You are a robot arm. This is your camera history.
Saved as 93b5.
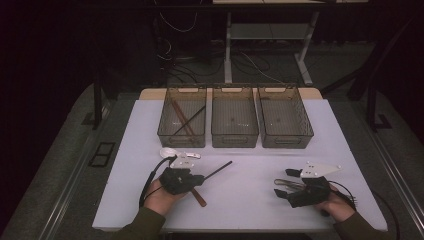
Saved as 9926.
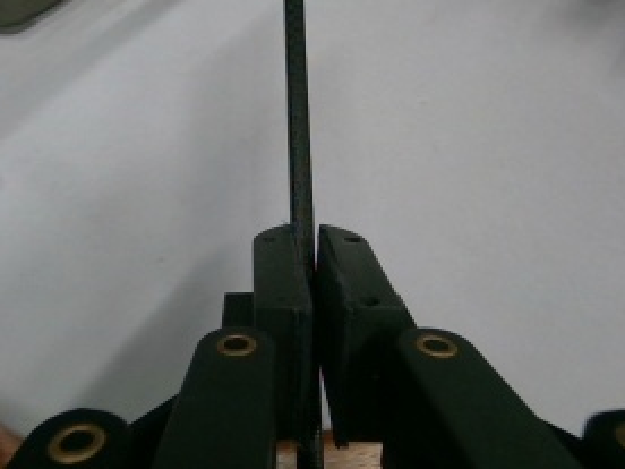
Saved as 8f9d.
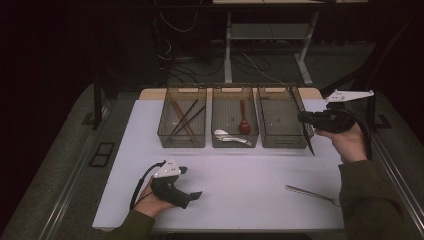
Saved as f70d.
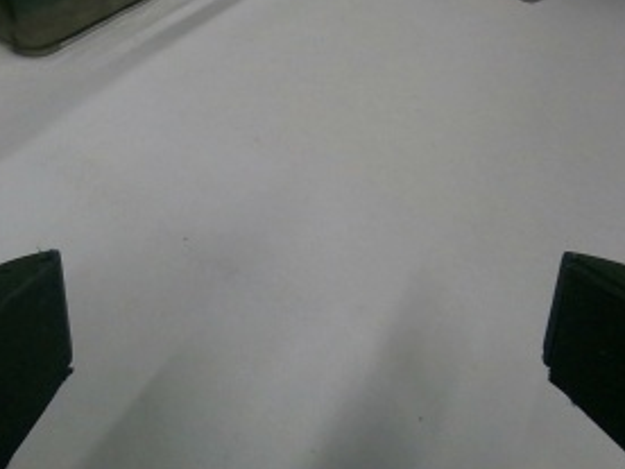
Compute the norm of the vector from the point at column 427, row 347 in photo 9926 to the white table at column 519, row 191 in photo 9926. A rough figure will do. Just about 13 cm.
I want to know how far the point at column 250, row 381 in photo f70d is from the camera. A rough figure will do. It's roughly 12 cm from the lens.
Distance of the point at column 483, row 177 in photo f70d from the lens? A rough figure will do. Somewhere near 19 cm.
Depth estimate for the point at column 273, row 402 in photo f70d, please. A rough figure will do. 12 cm from the camera.
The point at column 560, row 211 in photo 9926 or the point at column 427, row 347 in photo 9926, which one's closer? The point at column 427, row 347 in photo 9926 is the nearer one.
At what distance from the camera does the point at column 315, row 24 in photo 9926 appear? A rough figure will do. About 20 cm from the camera.
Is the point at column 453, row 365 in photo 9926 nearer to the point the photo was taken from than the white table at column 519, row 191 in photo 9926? yes
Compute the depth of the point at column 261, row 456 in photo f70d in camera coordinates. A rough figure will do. About 11 cm from the camera.
